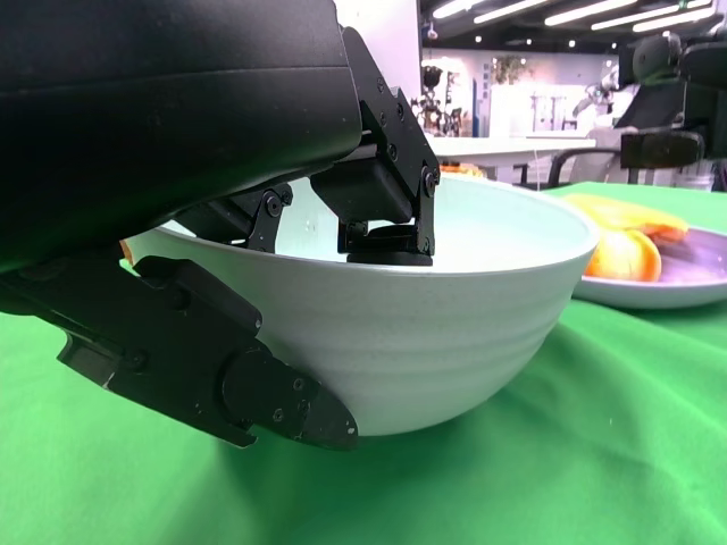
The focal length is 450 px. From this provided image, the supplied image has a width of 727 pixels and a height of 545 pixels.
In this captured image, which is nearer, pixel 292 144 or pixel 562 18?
pixel 292 144

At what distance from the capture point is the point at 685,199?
0.663m

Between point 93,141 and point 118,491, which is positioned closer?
point 93,141

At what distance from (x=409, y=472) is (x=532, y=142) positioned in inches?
62.23

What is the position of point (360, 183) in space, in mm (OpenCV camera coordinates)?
(-3, -29, 141)

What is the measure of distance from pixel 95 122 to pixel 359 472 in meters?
0.161

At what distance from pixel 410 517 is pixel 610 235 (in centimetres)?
26.6

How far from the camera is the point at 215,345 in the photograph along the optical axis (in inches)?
4.00

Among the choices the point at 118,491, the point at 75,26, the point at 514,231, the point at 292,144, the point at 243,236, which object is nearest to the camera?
the point at 75,26

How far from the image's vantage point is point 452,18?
5.089 metres

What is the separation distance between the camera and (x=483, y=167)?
1.398 m

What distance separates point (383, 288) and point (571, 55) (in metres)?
5.680

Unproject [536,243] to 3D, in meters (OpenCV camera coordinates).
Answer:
(0.099, -0.018, 0.267)

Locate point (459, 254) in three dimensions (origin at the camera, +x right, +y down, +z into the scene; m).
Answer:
(0.060, -0.013, 0.305)

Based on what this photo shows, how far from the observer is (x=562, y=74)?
488.3 centimetres

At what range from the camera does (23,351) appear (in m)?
0.296

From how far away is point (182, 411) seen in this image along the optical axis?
0.096m

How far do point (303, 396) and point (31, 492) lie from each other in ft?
0.464

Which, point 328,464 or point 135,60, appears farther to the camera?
point 328,464

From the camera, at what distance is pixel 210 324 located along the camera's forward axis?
100 mm

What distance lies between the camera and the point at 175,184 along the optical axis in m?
0.073

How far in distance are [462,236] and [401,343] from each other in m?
0.188

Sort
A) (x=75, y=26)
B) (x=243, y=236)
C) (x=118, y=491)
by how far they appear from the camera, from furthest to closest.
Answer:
(x=118, y=491), (x=243, y=236), (x=75, y=26)
